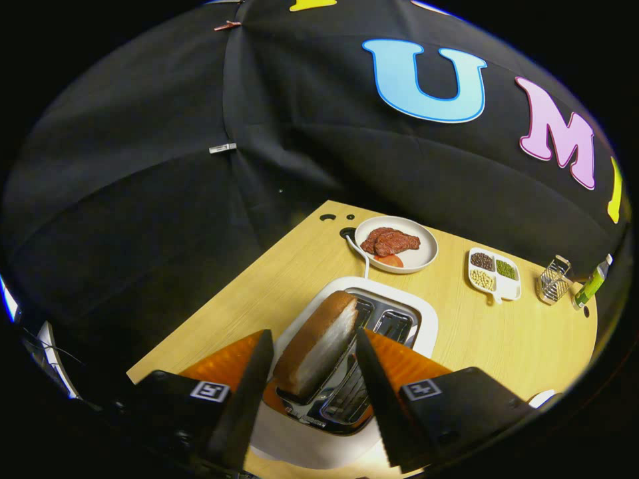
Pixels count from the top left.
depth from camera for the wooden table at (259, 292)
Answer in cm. 40.6
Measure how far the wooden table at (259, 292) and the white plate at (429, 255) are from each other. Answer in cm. 38.8
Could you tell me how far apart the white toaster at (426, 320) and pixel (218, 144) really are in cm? 75.0
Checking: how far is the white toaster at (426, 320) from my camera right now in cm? 16.6
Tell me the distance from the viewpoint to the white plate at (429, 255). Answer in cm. 46.4
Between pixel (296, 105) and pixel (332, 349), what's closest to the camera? pixel (332, 349)
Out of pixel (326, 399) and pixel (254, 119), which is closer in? pixel (326, 399)
